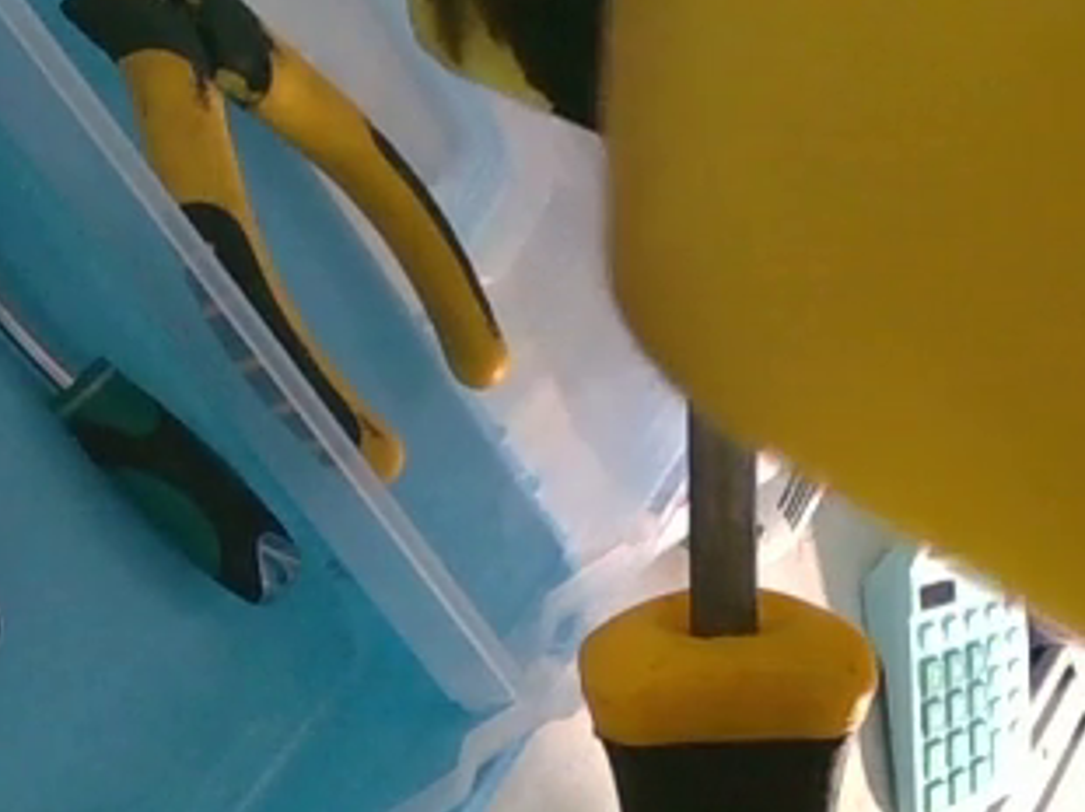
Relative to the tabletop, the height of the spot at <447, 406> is 68 millimeters.
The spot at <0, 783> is 0 millimeters above the tabletop.
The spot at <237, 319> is 84 millimeters above the tabletop.
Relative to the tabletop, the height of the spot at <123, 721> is 0 millimeters.
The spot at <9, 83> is 76 millimeters above the tabletop.
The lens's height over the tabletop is 281 millimeters.
